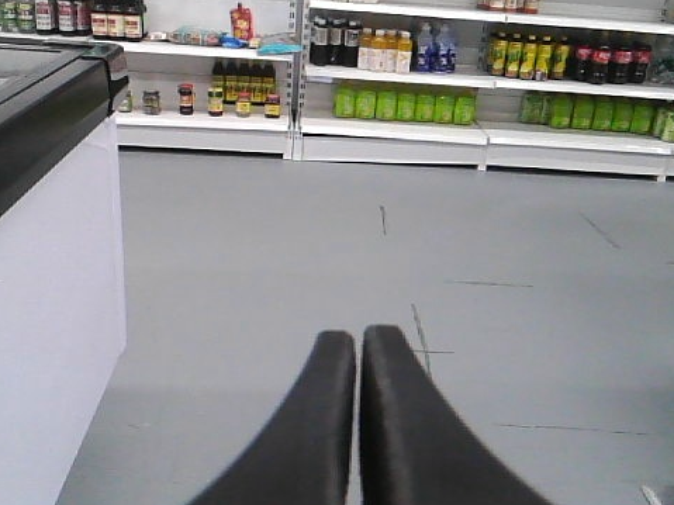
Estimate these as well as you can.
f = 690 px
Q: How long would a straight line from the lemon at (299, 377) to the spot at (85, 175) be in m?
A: Not in frame.
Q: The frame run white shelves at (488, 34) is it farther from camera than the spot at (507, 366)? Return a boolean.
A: True
